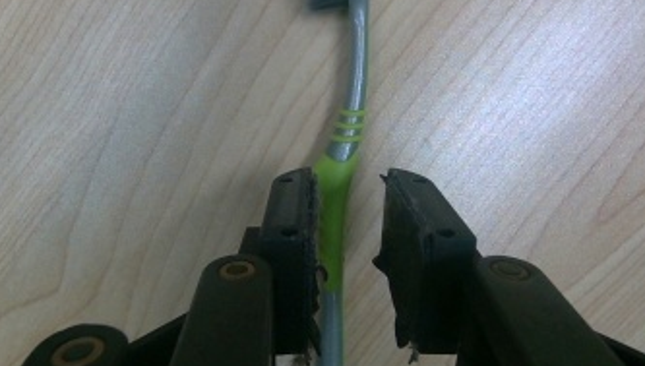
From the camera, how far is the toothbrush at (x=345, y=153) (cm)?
10.8
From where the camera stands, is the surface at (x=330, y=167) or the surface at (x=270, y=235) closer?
surface at (x=270, y=235)
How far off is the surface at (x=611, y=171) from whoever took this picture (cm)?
12.5
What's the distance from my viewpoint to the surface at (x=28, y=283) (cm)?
12.7
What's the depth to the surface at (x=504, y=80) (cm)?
12.1
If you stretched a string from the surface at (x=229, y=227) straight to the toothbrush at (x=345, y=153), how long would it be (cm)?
4.4
